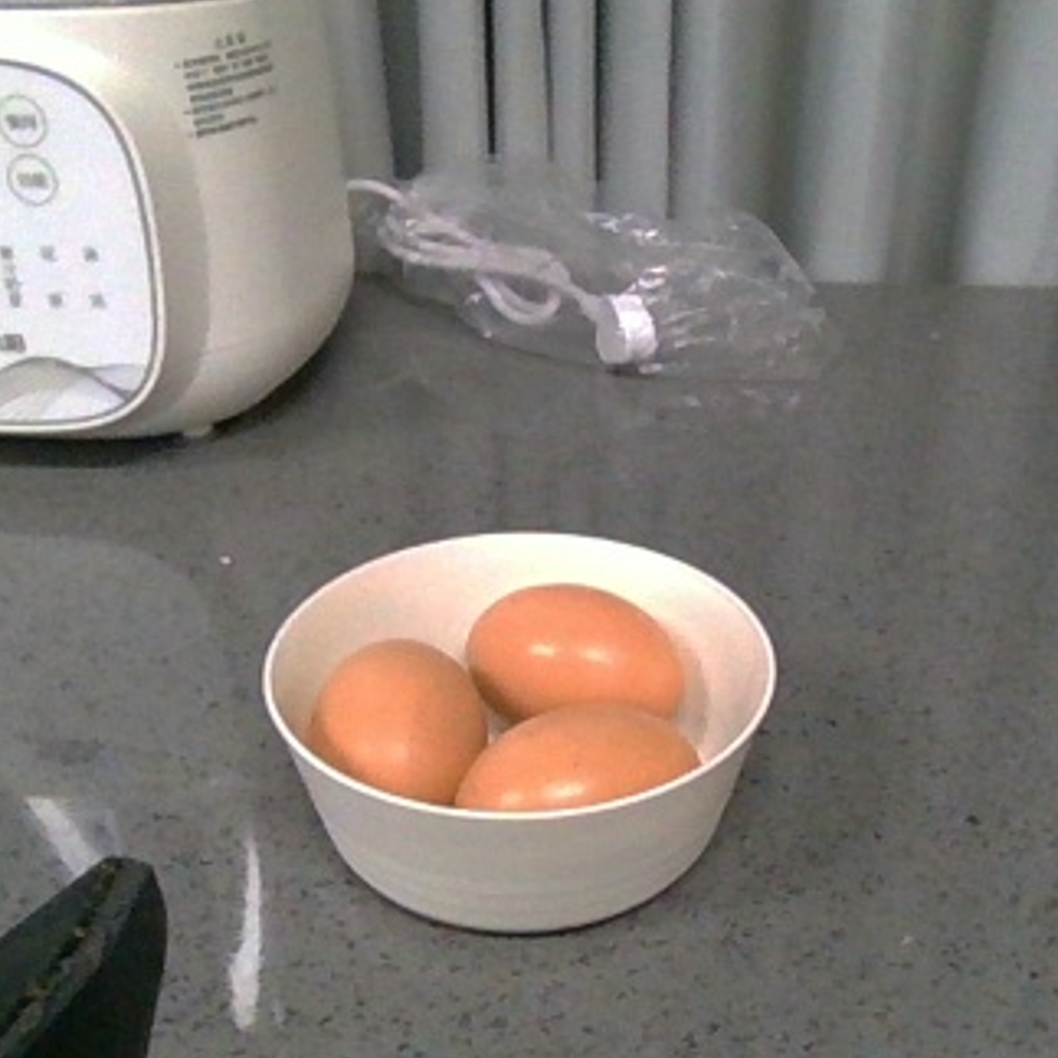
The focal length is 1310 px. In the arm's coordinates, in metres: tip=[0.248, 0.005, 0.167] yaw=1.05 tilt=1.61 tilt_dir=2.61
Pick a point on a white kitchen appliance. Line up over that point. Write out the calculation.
White kitchen appliance: at (31, 126)
Spot straight below the gripper: below the picture
Gap right in the picture ≈ -0.181 m
Gap up in the picture ≈ 0.371 m
Picture right, in the arm's axes = (cos(yaw), sin(yaw)) = (cos(1.05), sin(1.05)) = (0.498, 0.867)
Picture up, in the arm's axes = (-sin(yaw), cos(yaw)) = (-0.867, 0.498)
Move = gap right * picture right + gap up * picture up = -0.181 * (0.498, 0.867) + 0.371 * (-0.867, 0.498) = (-0.412, 0.028) m
Target = tip + move = (0.248, 0.005) + (-0.412, 0.028) = (-0.164, 0.033) m
Distance to move = sqrt((-0.412)^2 + 0.028^2) = 0.413 m
Already lined up (within 0.02 m)? 0.413 >= 0.02, so no
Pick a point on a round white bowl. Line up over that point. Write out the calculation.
Round white bowl: at (463, 866)
Spot straight below the gripper: below the picture
Gap right in the picture ≈ -0.030 m
Gap up in the picture ≈ 0.136 m
Picture right, in the arm's axes = (cos(yaw), sin(yaw)) = (cos(1.05), sin(1.05)) = (0.498, 0.867)
Picture up, in the arm's axes = (-sin(yaw), cos(yaw)) = (-0.867, 0.498)
Move = gap right * picture right + gap up * picture up = -0.030 * (0.498, 0.867) + 0.136 * (-0.867, 0.498) = (-0.133, 0.042) m
Target = tip + move = (0.248, 0.005) + (-0.133, 0.042) = (0.115, 0.047) m
Distance to move = sqrt((-0.133)^2 + 0.042^2) = 0.139 m
Already lined up (within 0.02 m)? 0.139 >= 0.02, so no
